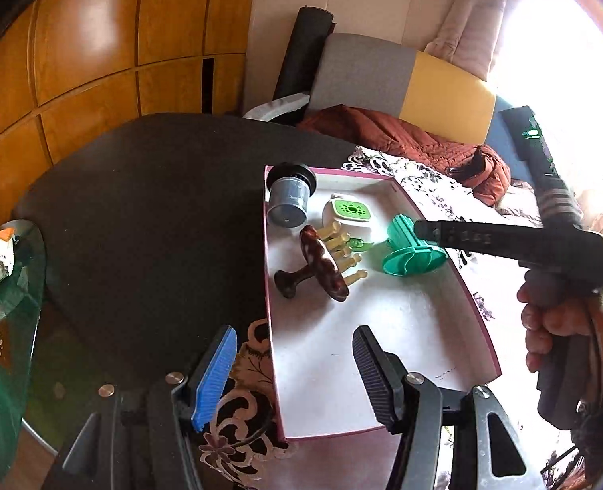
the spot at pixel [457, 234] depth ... 136 mm
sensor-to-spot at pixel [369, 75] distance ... 800 mm
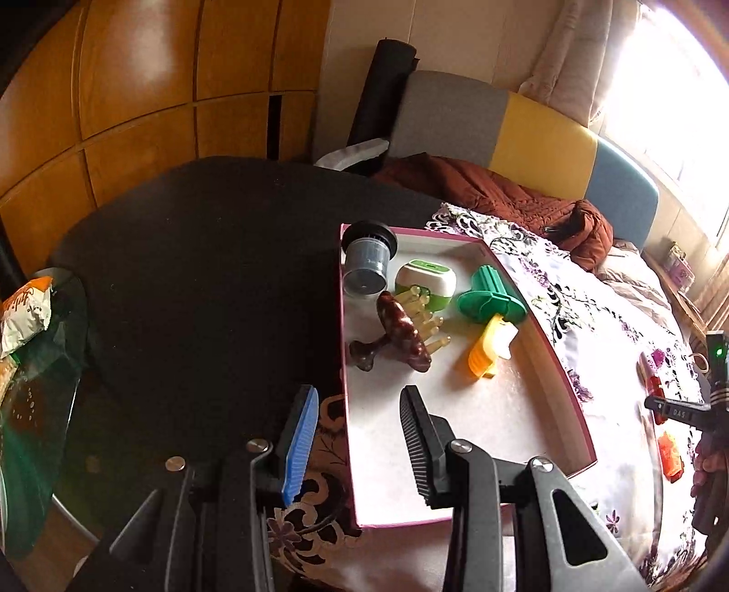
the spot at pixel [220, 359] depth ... 207 mm
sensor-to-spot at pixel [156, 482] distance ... 54 mm
